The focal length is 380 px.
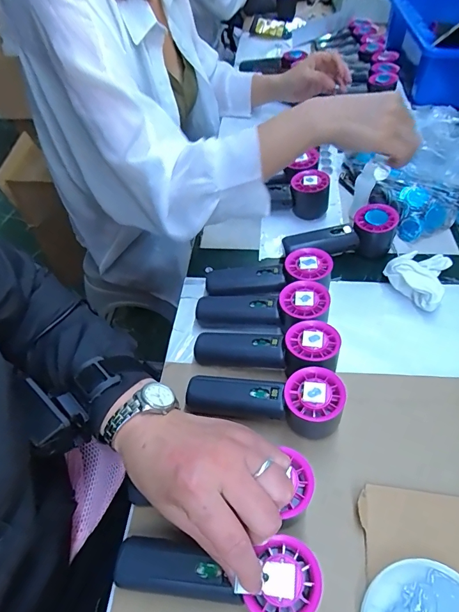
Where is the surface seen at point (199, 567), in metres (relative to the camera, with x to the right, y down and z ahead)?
(-0.023, 0.200, 0.272)

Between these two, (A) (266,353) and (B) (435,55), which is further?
(B) (435,55)

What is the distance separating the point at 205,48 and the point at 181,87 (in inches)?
7.86

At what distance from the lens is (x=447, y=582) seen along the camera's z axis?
27.5 cm

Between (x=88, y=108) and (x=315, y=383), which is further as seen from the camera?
(x=88, y=108)

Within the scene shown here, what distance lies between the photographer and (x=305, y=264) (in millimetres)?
462

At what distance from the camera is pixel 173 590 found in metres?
0.273

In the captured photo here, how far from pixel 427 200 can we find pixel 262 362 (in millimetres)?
370

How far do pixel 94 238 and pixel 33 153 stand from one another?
0.886 meters

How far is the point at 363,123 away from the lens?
409 millimetres

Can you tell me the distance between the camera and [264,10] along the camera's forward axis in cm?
128.5

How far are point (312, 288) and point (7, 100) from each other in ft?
6.204

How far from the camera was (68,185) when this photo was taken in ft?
2.278

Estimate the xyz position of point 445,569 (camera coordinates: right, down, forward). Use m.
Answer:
(0.174, 0.212, 0.278)

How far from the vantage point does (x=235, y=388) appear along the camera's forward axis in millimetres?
374

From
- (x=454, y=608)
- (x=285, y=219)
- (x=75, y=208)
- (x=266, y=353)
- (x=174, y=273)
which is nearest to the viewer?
(x=454, y=608)

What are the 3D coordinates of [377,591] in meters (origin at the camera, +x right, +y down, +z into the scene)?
(0.120, 0.231, 0.280)

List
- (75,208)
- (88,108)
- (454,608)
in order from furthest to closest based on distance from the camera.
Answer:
(75,208) → (88,108) → (454,608)

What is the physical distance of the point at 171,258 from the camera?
79.1 cm

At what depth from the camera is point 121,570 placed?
10.97 inches

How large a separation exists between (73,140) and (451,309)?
56.7 cm

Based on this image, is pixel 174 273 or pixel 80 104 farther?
pixel 174 273

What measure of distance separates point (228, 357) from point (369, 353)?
17.5 centimetres
